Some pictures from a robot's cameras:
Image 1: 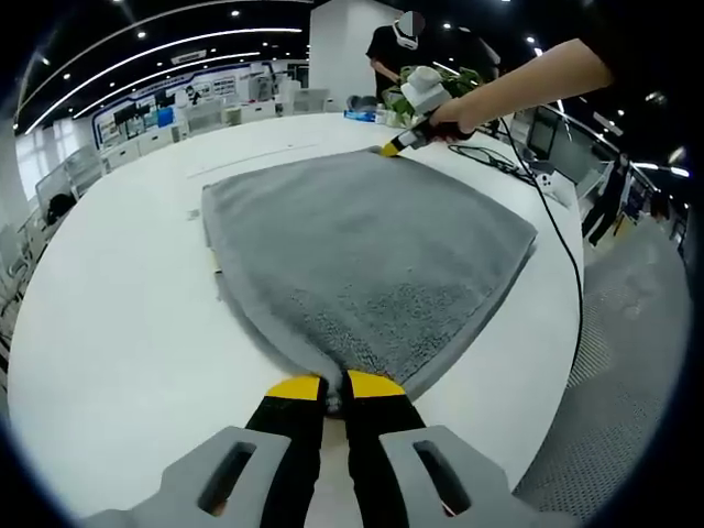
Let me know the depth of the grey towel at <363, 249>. About 19.4 centimetres
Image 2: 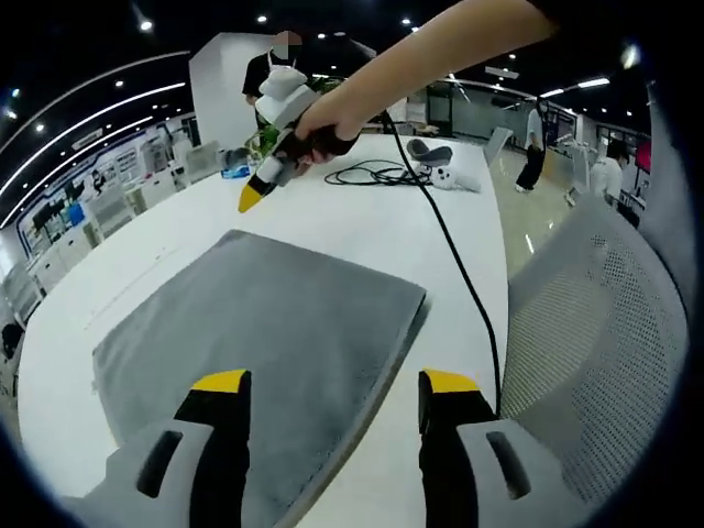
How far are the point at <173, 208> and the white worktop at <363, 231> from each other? About 69.5 centimetres
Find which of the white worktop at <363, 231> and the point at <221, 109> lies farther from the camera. The point at <221, 109>
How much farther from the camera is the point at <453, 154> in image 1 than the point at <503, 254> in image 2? 24.0 centimetres
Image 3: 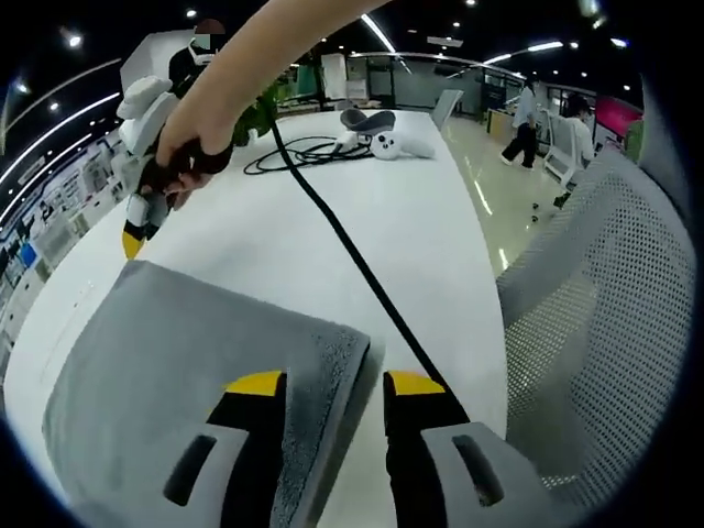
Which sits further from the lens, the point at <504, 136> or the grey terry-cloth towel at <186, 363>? The point at <504, 136>
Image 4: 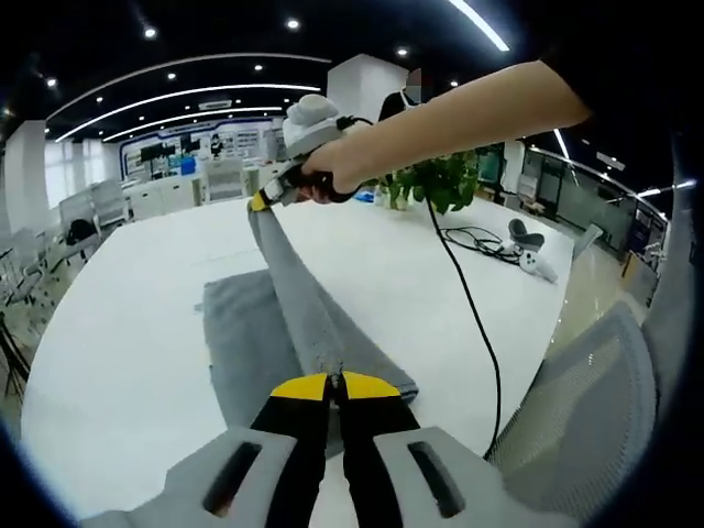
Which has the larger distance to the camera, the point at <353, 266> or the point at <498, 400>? The point at <353, 266>
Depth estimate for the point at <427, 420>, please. About 20.2 centimetres
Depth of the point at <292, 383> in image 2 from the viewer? About 18.2 centimetres
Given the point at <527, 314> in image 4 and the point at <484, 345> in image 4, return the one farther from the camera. The point at <527, 314> in image 4
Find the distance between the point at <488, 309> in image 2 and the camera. About 23.3 centimetres
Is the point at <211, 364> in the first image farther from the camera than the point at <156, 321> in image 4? No
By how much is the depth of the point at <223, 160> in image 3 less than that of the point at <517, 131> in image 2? 388.6 centimetres
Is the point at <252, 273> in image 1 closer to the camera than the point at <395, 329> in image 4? Yes
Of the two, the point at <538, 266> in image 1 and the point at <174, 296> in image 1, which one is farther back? The point at <538, 266> in image 1
